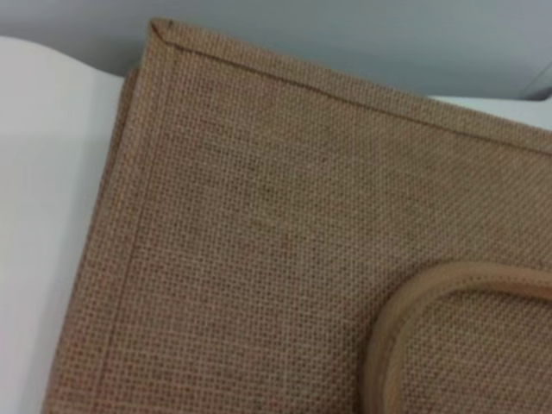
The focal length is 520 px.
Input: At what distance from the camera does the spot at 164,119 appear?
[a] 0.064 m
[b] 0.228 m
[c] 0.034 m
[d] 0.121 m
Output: [b] 0.228 m
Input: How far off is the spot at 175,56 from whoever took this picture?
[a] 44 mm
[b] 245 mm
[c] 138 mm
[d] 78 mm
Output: [b] 245 mm
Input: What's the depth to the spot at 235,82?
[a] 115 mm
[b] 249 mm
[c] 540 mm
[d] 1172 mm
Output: [b] 249 mm
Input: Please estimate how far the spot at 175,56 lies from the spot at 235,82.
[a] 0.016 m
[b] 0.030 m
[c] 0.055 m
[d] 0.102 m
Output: [b] 0.030 m
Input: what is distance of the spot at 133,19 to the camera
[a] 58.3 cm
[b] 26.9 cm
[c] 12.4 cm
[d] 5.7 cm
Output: [b] 26.9 cm
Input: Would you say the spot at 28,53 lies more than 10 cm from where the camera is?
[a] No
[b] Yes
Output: [b] Yes
